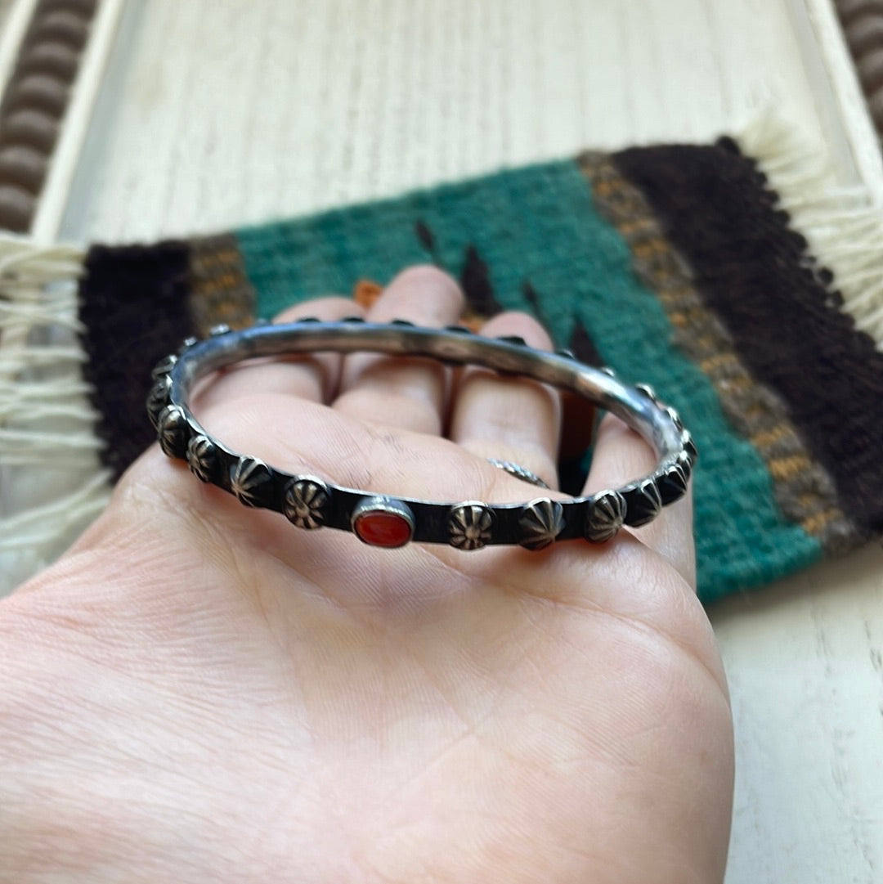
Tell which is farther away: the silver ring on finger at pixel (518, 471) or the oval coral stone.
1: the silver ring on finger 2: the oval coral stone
1
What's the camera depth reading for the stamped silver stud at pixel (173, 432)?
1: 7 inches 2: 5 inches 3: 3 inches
1
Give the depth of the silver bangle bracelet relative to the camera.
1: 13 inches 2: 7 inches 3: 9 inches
2
